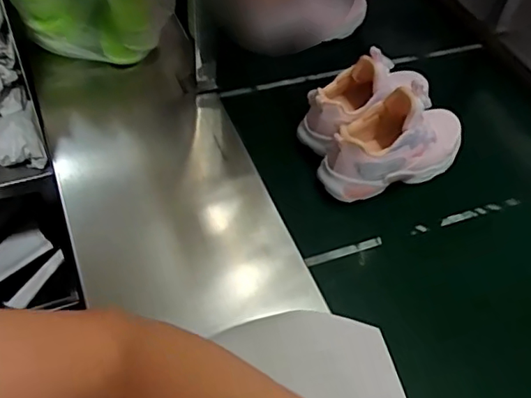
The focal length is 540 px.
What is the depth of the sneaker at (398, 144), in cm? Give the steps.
Edges: (330, 194), (451, 111)
Physical span parallel to the image plane ≈ 19.3 cm
Apparent span = √((451 − 330)² + (194 − 111)²) = 147 px
Depth = focal length × physical span ÷ apparent span = 540 × 19.3 ÷ 147 = 70.9 cm
